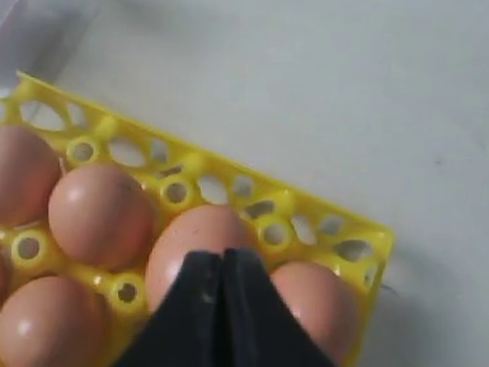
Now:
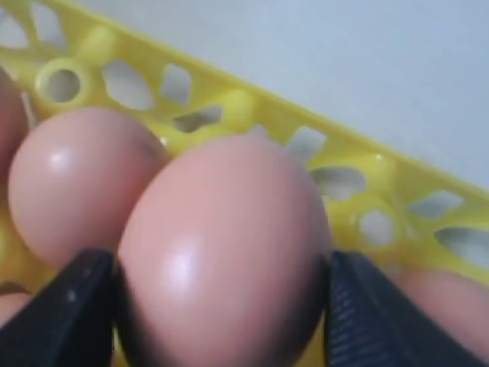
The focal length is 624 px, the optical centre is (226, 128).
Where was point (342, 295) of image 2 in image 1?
on the gripper
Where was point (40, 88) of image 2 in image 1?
[69, 154]
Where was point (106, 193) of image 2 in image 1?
[102, 209]
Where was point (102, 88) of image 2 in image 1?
[107, 153]
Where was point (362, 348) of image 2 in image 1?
on the gripper
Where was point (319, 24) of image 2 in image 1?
[251, 105]
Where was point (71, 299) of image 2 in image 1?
on the gripper
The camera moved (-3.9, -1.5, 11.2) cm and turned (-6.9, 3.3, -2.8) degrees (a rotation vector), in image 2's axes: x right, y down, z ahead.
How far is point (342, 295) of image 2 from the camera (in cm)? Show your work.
Same point in image 1: it moves with the camera, so can't triangulate
Depth ≈ 10.8 cm
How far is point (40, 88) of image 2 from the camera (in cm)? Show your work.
Same point in image 1: (69, 154)
Lens distortion: small
With the camera's turn undone = (69, 154) rotated by (6.9, -3.3, 2.8) degrees = (30, 70)
Shift in y = 70 - 88 = -18 px
Pixels from centre = 70 - 128 = -58 px
Depth = (focal length × move down - pixels from centre × move ahead) / shift = (624 × (-1.5) - (-58) × 11.2) / (-18) = (-936 - (-649.6)) / (-18) = -286.4 / (-18) = 15.9 cm
